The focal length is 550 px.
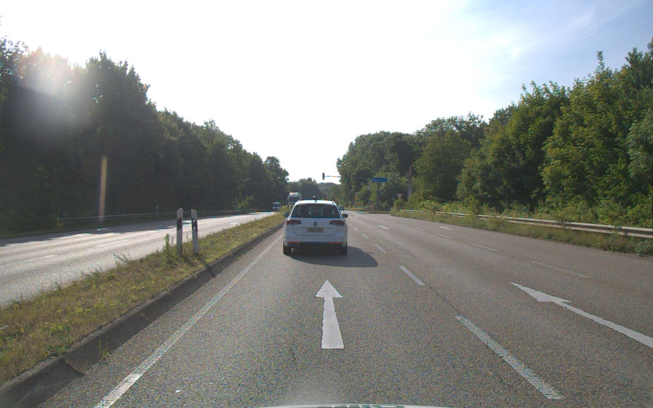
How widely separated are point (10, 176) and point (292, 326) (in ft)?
124

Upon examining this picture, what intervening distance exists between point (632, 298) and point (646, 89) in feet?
58.1

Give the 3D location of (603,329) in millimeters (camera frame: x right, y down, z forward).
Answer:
(3284, 1483, 6635)

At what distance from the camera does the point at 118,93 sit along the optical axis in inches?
1949

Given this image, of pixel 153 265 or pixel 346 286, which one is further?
pixel 153 265

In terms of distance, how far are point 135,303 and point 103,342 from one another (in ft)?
5.76

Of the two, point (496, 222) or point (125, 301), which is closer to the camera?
point (125, 301)

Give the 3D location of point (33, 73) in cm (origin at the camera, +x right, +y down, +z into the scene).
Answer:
(-1984, -803, 3655)

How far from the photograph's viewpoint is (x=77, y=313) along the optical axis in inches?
244

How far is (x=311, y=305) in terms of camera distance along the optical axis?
8.04m

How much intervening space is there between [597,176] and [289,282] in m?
18.5

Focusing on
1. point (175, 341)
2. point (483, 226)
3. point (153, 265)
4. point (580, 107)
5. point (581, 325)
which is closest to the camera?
point (175, 341)

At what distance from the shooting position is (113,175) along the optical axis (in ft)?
168

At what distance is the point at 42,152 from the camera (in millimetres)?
36638

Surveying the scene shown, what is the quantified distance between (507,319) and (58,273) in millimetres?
8725

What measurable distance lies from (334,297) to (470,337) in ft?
9.53

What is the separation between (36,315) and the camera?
6.13 meters

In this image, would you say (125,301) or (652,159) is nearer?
(125,301)

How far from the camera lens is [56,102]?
37380 mm

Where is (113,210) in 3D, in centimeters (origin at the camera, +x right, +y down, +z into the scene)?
(-1919, 79, 4818)

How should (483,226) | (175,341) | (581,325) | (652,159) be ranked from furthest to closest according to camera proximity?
(483,226) > (652,159) > (581,325) > (175,341)

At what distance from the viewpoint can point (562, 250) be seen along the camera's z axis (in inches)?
688

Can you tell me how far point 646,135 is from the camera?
21.0 metres
